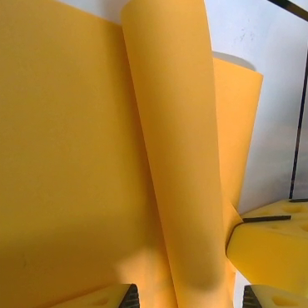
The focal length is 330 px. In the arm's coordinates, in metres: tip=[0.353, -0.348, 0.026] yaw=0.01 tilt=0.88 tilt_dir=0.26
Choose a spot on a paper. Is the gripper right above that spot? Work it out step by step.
Paper: at (175, 145)
Where the gripper would land: (150, 279)
Error right in the picture ≈ -0.003 m
Error up in the picture ≈ 0.044 m
Picture right, in the arm's axes = (cos(yaw), sin(yaw)) = (cos(0.01), sin(0.01)) = (1.000, 0.010)
Picture up, in the arm's axes = (-sin(yaw), cos(yaw)) = (-0.010, 1.000)
Move = error right * picture right + error up * picture up = -0.003 * (1.000, 0.010) + 0.044 * (-0.010, 1.000) = (-0.003, 0.044) m
New position = tip + move = (0.353, -0.348) + (-0.003, 0.044) = (0.350, -0.304) m
Length of the move = sqrt((-0.003)^2 + 0.044^2) = 0.044 m
Lined up (within 0.02 m)? 0.044 >= 0.02, so no
